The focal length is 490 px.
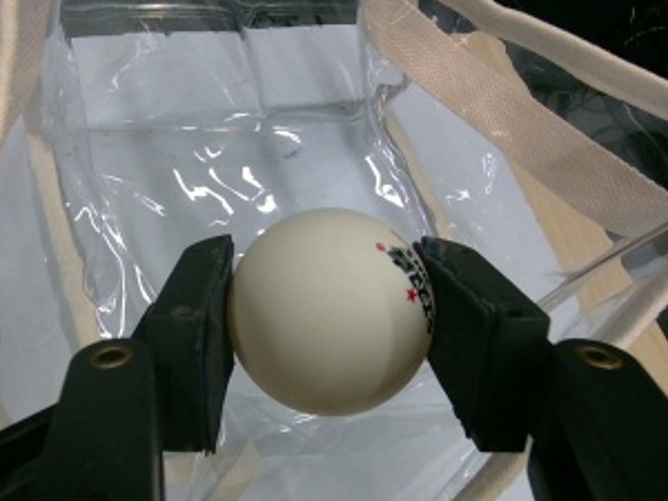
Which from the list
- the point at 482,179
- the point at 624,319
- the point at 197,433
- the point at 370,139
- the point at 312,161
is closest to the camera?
the point at 197,433

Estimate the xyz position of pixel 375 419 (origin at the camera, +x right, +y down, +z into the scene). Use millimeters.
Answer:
(23, 99, 286)

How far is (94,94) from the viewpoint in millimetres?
285

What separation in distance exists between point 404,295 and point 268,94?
11.19 inches

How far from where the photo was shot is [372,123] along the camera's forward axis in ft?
1.21

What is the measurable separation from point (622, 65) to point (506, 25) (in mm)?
37

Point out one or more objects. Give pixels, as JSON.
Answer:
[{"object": "white ping-pong ball", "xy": [328, 308]}]

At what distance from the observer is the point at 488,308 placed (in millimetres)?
75

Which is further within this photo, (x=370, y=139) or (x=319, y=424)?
(x=370, y=139)

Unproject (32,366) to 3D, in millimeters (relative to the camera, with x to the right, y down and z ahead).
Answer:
(-149, 57, 226)

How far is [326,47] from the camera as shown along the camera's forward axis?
374 mm

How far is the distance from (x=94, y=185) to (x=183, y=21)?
145 mm

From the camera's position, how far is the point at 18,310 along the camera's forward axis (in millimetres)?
231

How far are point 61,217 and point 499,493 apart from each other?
0.25m

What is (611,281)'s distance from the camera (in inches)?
16.31

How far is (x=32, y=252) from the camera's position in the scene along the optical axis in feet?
0.80

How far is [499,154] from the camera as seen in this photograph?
407mm

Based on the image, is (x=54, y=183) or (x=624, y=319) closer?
(x=624, y=319)
